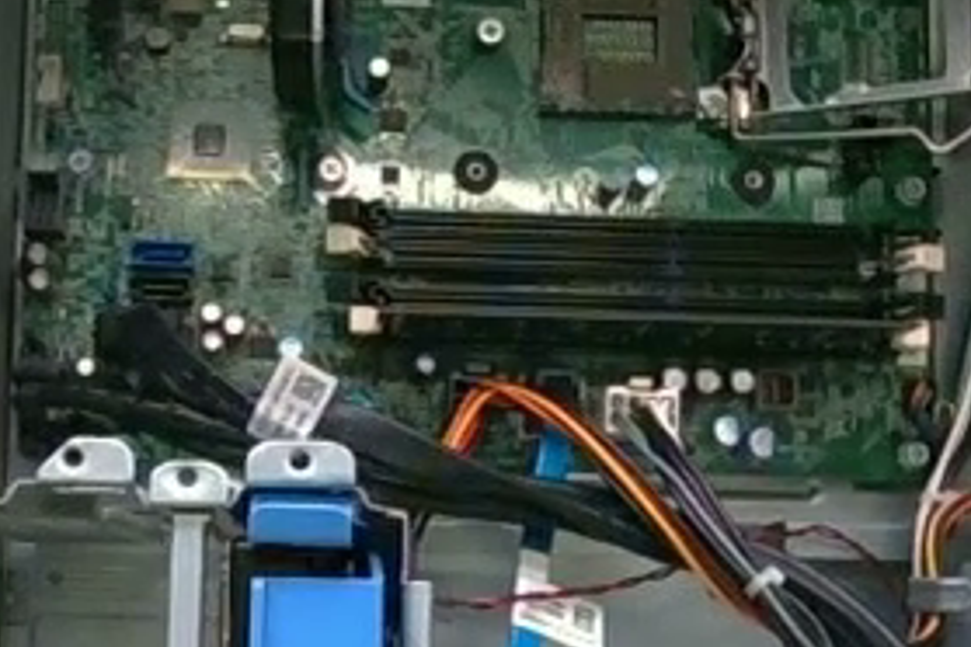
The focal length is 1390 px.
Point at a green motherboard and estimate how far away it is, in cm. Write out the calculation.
Location: (401, 106)
Edge pixels: (36, 69), (924, 69)
Size in the image = 924 - 36 = 888 px
True size ≈ 23.8 cm
Distance = focal length × true size / size in the image = 1390 × 23.8 / 888 = 37.3 cm
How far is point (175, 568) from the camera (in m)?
0.223
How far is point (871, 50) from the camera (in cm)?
37.4
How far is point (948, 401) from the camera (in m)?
0.372
